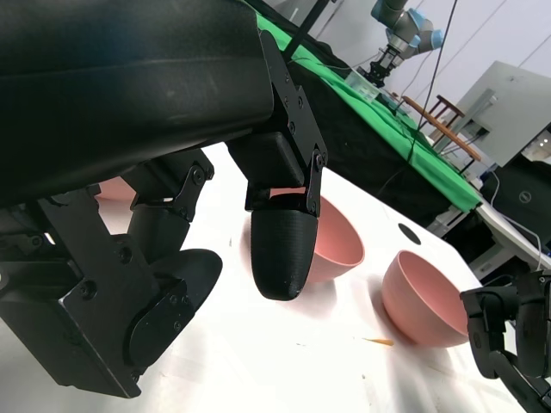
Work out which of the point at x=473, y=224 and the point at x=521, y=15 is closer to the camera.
The point at x=473, y=224
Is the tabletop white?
Yes, it's white.
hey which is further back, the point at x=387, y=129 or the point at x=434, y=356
The point at x=387, y=129
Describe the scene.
A black robotic gripper reaches over a white tabletop with pink bowls on it. Behind the table is a long surface covered in green, with a robot arm and other equipment further back. The view is tilted.
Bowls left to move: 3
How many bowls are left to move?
There are 3 bowls left to move.
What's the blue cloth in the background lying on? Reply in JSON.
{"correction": "The cloth in the background is green, not blue.", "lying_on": "a long table or bench-like surface"}
